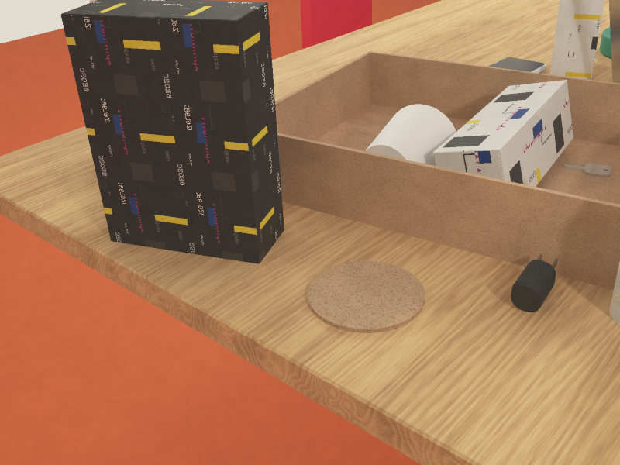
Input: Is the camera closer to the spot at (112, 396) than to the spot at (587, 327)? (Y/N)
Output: N
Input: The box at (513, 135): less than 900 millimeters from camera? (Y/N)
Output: Y
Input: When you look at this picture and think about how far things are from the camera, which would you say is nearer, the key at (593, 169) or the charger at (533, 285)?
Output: Looking at the key at (593, 169) and the charger at (533, 285), the camera sits closer to the charger.
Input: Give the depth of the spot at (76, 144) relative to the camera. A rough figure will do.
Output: The spot at (76, 144) sits 886 millimeters from the camera.
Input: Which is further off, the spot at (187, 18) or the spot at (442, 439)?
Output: From the camera's viewpoint, the farther of the spot at (187, 18) and the spot at (442, 439) is the spot at (187, 18).
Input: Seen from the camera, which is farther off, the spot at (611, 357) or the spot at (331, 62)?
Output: From the camera's viewpoint, the farther of the spot at (611, 357) and the spot at (331, 62) is the spot at (331, 62).
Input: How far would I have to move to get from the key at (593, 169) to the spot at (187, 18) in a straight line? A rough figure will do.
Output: Measured point to point, the key at (593, 169) and the spot at (187, 18) are 467 millimeters apart.
